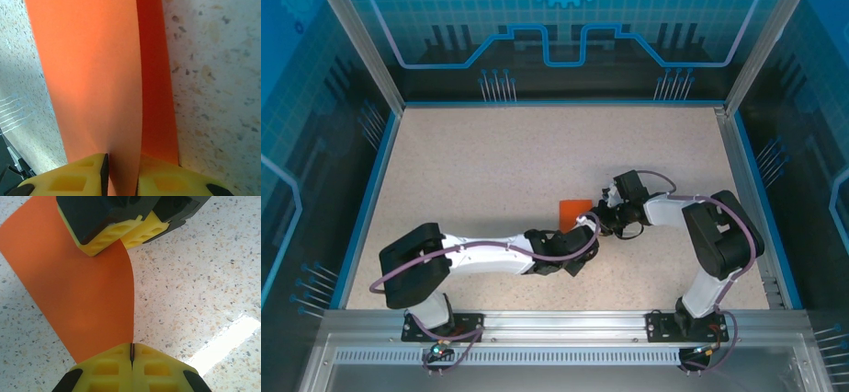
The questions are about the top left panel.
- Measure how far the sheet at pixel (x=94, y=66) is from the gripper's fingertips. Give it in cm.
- 4.6 centimetres.
